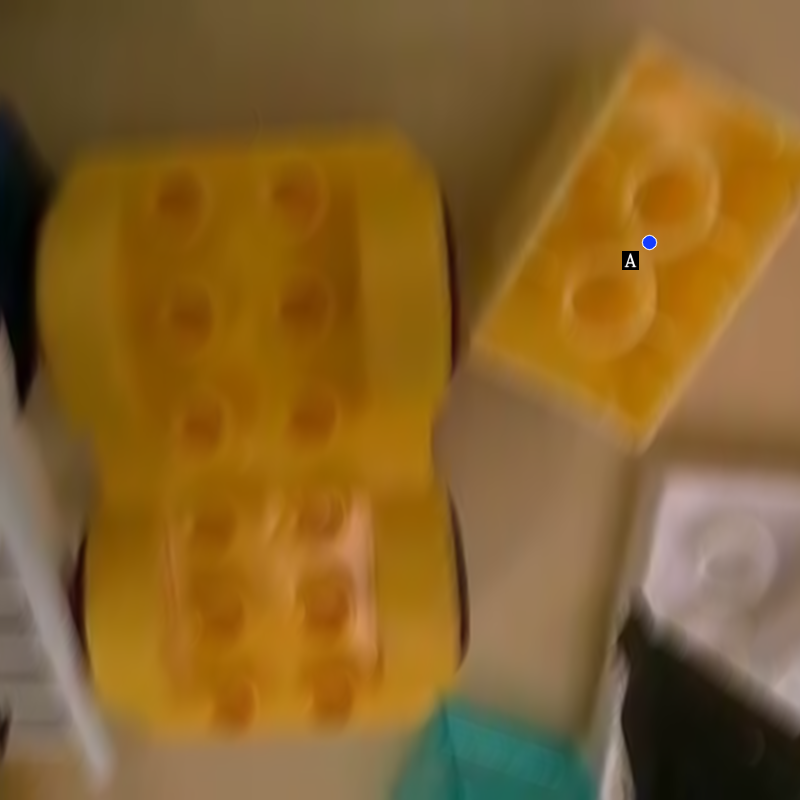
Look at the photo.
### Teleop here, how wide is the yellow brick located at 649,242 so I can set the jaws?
About 32 millimeters

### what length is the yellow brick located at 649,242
About 47 millimeters

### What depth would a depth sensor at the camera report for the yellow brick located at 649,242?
About 125 millimeters

